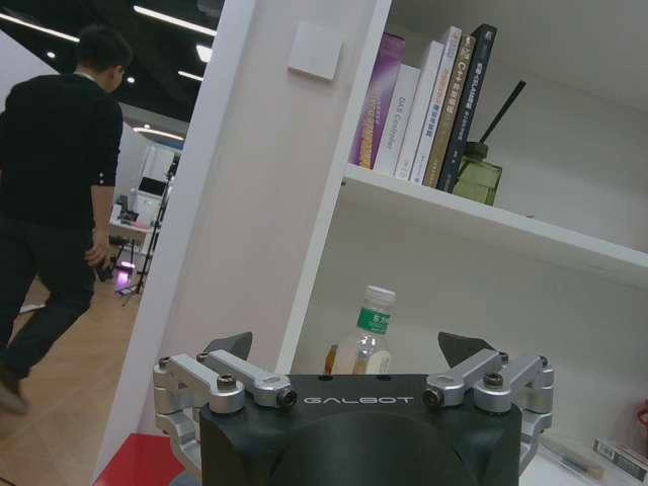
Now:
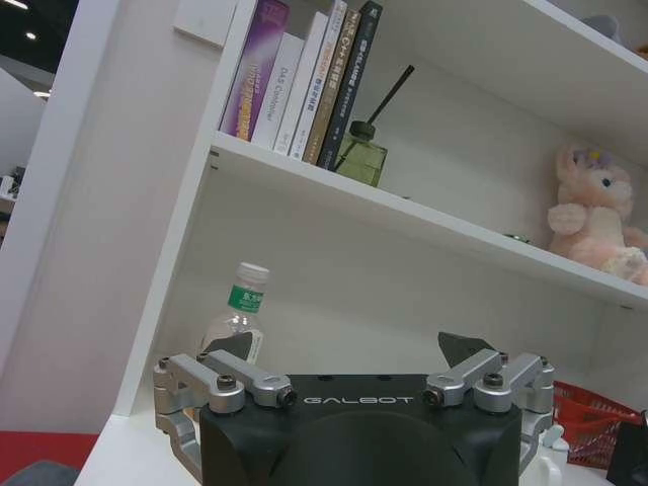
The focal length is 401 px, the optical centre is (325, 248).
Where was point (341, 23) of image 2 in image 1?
[456, 49]
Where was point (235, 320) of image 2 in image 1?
[364, 341]
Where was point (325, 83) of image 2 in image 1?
[442, 108]
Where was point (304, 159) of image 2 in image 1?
[424, 183]
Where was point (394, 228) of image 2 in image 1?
[506, 246]
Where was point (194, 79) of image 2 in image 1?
[307, 112]
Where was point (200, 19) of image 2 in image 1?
[312, 57]
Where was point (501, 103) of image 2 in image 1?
[618, 109]
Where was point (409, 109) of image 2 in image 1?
[516, 124]
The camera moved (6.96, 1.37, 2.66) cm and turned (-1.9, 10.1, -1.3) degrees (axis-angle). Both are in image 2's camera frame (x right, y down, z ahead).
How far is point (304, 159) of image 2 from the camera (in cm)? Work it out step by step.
In image 1: (424, 183)
Lens distortion: small
Corrected for the turn = (424, 183) rotated by (1.9, -10.1, 1.3) degrees = (353, 173)
Disparity in x = 353 - 304 = 49 px
Pixels from centre = 353 - 325 = 28 px
Depth = (focal length × move right - pixels from centre × move ahead) / disparity = (401 × 6.96 - 28 × 2.66) / 49 = (2790.96 - 74.48) / 49 = 2716.48 / 49 = 55.4 cm
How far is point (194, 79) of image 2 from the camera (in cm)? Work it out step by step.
In image 1: (307, 112)
Lens distortion: small
Corrected for the turn = (307, 112) rotated by (1.9, -10.1, 1.3) degrees = (238, 92)
Disparity in x = 238 - 194 = 44 px
Pixels from centre = 238 - 325 = -87 px
Depth = (focal length × move right - pixels from centre × move ahead) / disparity = (401 × 6.96 - (-87) × 2.66) / 44 = (2790.96 - (-231.42)) / 44 = 3022.38 / 44 = 68.7 cm
